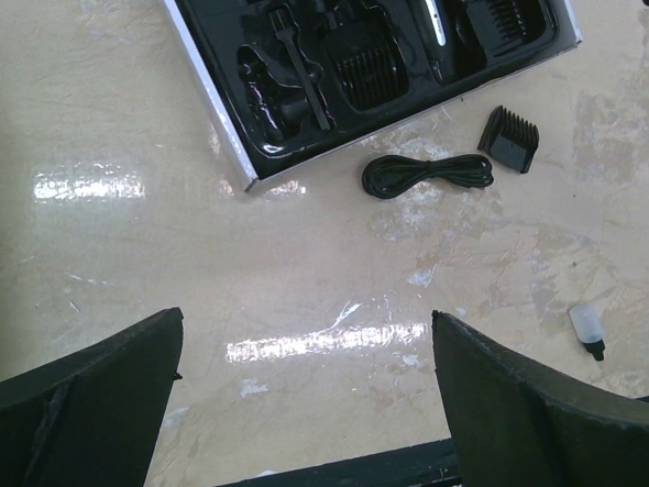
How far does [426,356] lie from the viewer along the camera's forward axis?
35.6cm

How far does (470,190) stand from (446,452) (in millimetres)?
226

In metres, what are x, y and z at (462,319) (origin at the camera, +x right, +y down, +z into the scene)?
(0.118, 0.065, 0.365)

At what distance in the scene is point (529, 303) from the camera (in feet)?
1.254

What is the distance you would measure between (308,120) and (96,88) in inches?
5.87

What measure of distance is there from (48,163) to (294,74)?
0.174m

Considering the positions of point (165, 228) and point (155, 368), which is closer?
point (155, 368)

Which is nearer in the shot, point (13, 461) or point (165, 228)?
point (13, 461)

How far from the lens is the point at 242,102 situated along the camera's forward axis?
26.3 cm

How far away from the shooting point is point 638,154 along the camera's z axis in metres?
0.413

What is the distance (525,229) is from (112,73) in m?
0.352

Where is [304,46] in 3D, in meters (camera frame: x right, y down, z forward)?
(-0.013, -0.126, 0.275)

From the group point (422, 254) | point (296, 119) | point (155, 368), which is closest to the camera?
point (155, 368)

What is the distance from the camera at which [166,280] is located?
1.000 ft

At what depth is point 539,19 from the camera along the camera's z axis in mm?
319

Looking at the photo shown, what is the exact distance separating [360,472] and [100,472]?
0.293 m

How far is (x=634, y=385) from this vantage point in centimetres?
41.4

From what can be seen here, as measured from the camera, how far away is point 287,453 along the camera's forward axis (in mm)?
328

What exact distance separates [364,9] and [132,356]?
269mm

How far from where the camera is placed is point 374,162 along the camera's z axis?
1.077 ft

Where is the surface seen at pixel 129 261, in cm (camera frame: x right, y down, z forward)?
(-13.6, 1.2, 29.9)

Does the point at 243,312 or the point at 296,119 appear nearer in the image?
the point at 296,119

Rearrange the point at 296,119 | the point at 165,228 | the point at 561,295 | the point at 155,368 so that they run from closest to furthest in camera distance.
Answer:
the point at 155,368 → the point at 296,119 → the point at 165,228 → the point at 561,295
